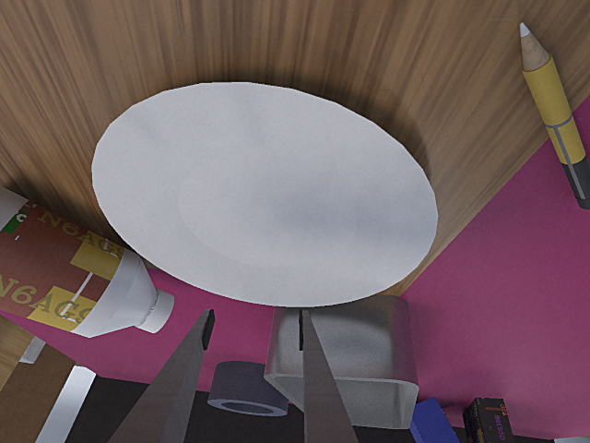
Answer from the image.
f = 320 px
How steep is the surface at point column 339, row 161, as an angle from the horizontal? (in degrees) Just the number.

14

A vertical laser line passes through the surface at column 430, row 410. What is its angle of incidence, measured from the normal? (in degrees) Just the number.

90

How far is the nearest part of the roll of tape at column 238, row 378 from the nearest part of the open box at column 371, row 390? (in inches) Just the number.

2.3

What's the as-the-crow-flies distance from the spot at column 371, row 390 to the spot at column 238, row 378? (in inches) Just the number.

6.9

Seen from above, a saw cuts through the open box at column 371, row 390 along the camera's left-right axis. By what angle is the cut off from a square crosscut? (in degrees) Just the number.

18

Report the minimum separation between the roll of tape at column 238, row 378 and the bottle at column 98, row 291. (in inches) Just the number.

8.9

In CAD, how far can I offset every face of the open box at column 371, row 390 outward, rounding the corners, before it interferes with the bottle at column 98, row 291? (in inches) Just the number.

3.1

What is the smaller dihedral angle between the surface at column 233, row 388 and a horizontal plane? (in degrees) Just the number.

90

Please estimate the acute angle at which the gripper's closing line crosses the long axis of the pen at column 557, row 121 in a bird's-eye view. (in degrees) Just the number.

46

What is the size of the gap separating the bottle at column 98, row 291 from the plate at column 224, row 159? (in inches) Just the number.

0.3

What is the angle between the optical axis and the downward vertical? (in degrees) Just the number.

51

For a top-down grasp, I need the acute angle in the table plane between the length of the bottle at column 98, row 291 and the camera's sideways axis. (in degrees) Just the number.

48

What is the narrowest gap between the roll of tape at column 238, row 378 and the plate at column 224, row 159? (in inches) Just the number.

9.1

